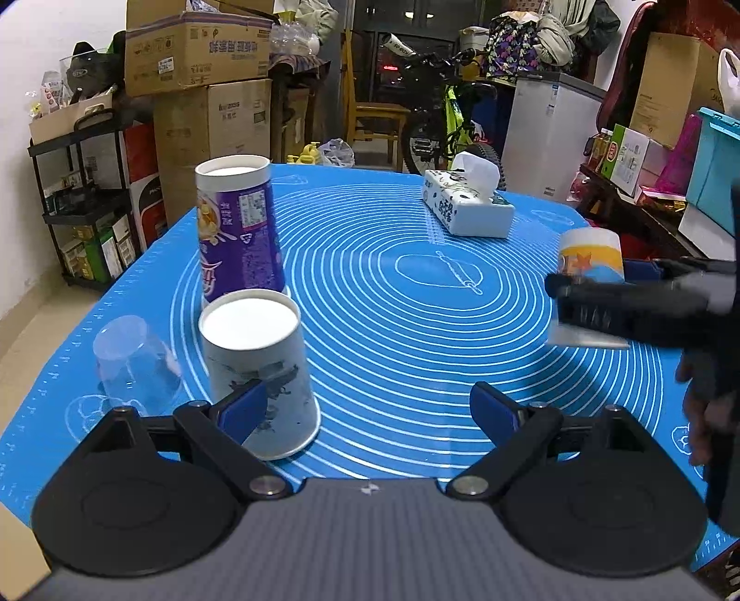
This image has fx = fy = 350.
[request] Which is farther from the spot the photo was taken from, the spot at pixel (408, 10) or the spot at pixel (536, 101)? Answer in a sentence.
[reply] The spot at pixel (408, 10) sits farther back.
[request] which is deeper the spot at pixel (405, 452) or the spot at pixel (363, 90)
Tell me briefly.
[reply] The spot at pixel (363, 90).
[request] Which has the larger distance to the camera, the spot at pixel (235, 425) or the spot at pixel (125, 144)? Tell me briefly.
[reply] The spot at pixel (125, 144), I'd say.
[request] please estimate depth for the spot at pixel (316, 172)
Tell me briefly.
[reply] Around 59.6cm.
